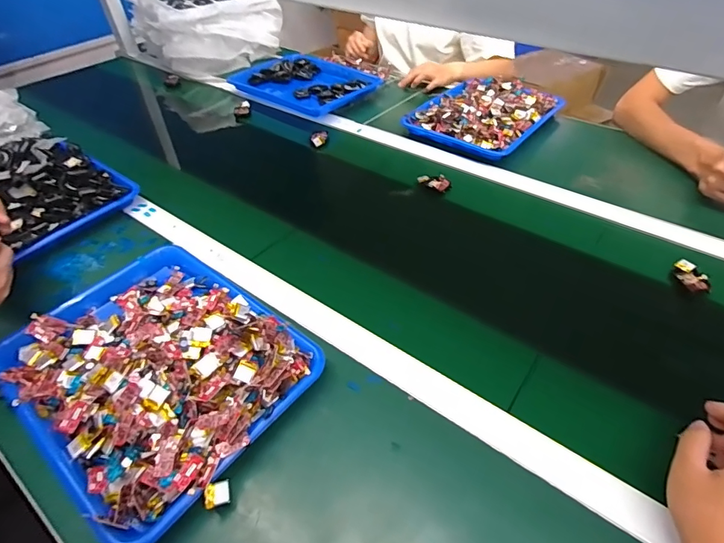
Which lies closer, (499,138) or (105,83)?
(499,138)

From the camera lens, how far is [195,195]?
1.096 m

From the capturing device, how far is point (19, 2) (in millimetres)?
1328

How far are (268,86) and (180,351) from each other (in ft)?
2.564

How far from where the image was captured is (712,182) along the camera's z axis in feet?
2.112

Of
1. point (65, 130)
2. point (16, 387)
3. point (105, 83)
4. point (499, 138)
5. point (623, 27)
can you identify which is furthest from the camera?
point (105, 83)

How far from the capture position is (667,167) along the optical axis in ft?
2.463

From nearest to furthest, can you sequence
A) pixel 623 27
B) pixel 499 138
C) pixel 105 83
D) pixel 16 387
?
pixel 623 27, pixel 16 387, pixel 499 138, pixel 105 83

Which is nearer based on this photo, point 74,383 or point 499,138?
point 74,383

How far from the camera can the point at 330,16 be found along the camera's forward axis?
2223 mm

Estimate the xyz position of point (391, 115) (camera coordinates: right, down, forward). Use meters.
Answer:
(0.070, -0.366, 0.994)

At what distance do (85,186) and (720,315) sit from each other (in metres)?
1.247

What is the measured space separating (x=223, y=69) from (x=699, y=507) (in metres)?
1.241

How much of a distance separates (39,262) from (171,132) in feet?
2.816

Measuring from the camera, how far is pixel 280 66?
3.480 feet

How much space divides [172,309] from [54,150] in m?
0.487

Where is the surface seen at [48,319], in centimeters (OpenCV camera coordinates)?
(-37.9, 5.7, 54.9)

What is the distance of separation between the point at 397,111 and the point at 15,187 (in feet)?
2.465

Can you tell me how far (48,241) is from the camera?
664 mm

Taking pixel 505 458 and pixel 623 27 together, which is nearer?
pixel 623 27

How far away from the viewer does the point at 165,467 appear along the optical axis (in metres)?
0.407

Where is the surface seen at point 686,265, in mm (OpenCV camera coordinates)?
(440, -8, 564)

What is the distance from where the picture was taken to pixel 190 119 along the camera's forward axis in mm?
1196
